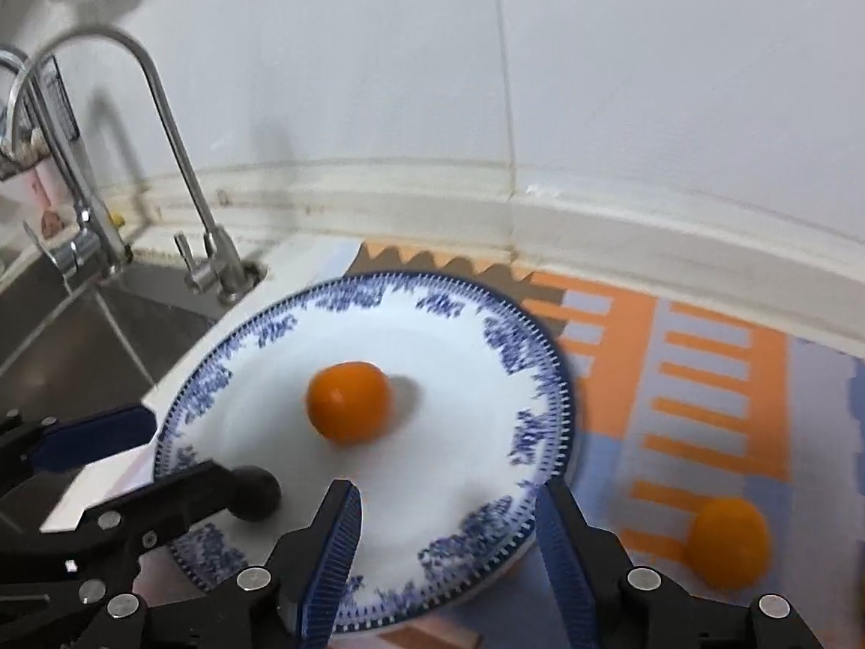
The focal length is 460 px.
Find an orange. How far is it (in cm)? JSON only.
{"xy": [350, 403], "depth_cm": 19.9}
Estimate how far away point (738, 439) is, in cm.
18.7
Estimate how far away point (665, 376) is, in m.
0.22
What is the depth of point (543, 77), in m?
0.23
